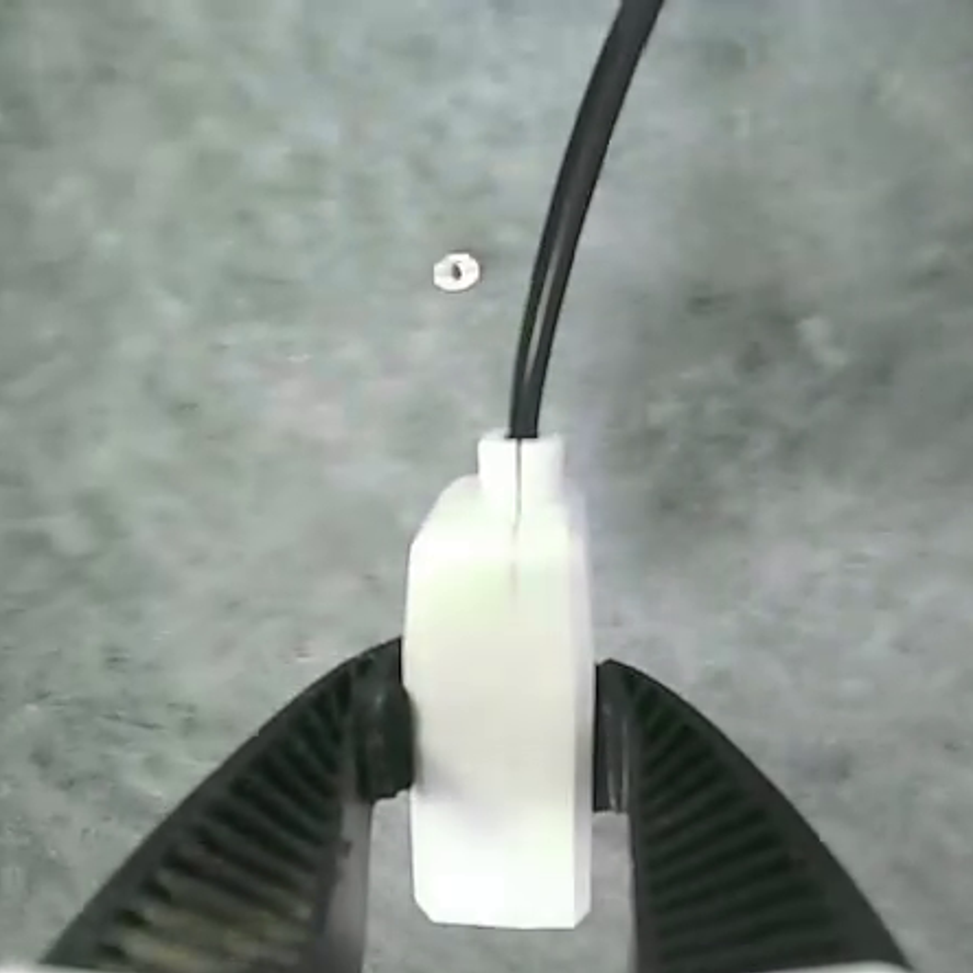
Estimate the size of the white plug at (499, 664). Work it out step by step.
True size ~ 6.4 cm
Edge pixels: (499, 435), (499, 925)
Apparent size = 925 - 435 = 490 px
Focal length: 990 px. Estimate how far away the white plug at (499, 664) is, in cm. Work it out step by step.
Distance = focal length * true size / apparent size = 990 * 6.4 / 490 = 12.9 cm
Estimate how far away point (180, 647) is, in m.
0.188
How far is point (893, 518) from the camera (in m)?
0.177
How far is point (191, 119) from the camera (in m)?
0.157
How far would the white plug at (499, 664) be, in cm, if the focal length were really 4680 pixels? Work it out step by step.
Distance = focal length * true size / apparent size = 4680 * 6.4 / 490 = 61.1 cm
